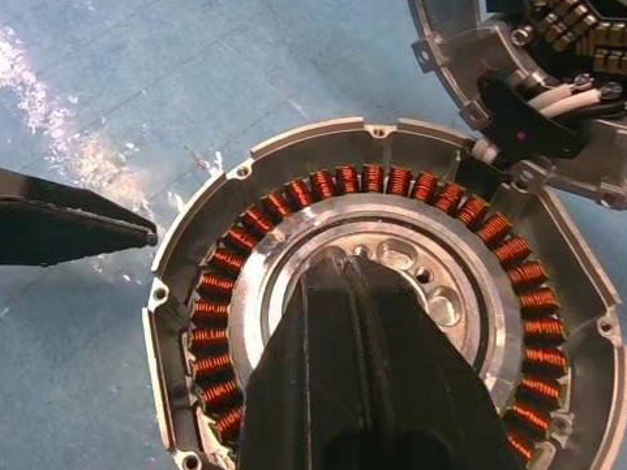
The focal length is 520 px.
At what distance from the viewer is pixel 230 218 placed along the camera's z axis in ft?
0.419

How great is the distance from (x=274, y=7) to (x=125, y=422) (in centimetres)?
15.4

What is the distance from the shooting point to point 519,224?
4.92 inches

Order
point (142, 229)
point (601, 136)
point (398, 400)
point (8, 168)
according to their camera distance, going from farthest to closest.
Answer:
point (8, 168), point (142, 229), point (601, 136), point (398, 400)

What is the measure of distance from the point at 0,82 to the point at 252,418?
0.181 m

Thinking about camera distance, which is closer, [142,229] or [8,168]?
[142,229]

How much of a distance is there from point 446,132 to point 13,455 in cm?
13.6

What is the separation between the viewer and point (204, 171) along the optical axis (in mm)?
165

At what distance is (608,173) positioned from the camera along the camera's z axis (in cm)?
10.5

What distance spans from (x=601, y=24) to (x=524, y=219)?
0.046 meters

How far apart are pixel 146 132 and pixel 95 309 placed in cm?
6.3

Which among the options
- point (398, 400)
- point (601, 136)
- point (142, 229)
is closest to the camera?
point (398, 400)

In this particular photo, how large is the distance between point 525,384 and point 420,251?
3.6 cm

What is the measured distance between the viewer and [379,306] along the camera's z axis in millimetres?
76

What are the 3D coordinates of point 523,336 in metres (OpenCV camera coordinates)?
(0.046, 0.023, 0.118)

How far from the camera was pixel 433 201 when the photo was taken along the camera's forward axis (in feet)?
0.423

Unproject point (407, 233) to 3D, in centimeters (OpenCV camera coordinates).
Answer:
(2.3, 0.0, 12.6)

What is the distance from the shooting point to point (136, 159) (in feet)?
0.548

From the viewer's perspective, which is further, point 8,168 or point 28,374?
point 8,168

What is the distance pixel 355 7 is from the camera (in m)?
0.193

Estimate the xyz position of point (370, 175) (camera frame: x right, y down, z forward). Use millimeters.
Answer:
(14, -15, 131)

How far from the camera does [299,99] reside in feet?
0.575

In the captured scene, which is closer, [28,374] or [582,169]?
[582,169]
